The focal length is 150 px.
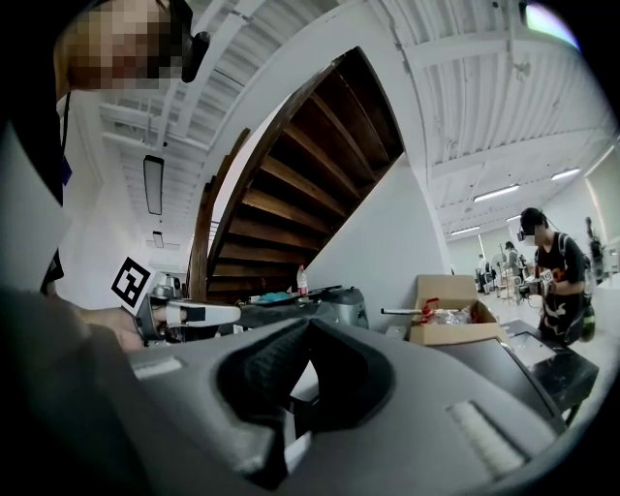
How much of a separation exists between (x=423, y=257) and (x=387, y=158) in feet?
3.938

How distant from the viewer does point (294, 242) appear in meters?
1.672

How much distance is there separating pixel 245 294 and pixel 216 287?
459 mm

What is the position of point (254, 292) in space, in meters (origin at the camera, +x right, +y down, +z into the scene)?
(-0.775, 0.646, 1.917)

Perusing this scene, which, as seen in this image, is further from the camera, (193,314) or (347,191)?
(347,191)

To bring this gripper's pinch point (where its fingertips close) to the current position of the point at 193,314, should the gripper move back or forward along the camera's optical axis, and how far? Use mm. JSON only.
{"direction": "forward", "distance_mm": 49}

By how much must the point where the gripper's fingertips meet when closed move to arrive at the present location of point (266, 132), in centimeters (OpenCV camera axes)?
(-29.2, -84.5, 73.8)

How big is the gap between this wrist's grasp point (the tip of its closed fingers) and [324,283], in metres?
1.911

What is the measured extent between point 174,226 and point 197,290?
2.621 meters

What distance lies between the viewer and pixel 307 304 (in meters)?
0.704

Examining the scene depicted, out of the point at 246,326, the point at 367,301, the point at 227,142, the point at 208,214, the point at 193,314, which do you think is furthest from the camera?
the point at 367,301

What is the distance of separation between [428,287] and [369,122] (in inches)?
64.23

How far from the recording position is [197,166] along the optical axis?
1.460m

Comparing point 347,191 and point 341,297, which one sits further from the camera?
point 347,191

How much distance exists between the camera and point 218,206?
159.2 centimetres

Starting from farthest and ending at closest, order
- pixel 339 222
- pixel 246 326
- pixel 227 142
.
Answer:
pixel 339 222
pixel 227 142
pixel 246 326

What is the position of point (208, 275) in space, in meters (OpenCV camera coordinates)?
(-1.033, 0.305, 1.305)

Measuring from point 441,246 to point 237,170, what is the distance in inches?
88.81

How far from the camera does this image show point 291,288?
7.935 feet

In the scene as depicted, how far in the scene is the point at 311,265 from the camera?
2105 millimetres

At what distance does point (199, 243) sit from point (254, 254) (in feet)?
1.978

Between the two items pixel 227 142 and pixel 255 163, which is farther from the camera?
pixel 227 142

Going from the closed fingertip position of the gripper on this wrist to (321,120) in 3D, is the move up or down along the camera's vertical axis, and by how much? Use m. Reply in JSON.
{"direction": "up", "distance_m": 0.977}

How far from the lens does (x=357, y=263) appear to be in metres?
1.721

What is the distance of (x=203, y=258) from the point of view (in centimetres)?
130.4

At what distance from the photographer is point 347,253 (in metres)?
1.814

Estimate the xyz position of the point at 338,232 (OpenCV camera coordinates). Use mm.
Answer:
(382, -185, 1917)
